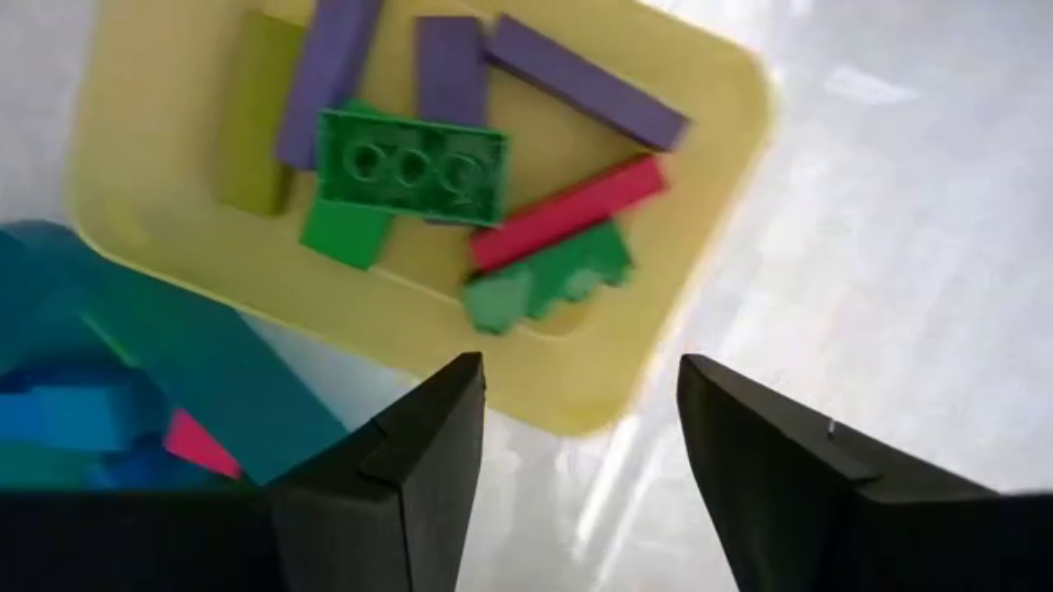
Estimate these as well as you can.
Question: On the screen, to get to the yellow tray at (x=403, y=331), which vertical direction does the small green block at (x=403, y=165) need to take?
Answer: Down.

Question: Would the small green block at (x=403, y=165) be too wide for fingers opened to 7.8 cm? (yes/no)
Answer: No.

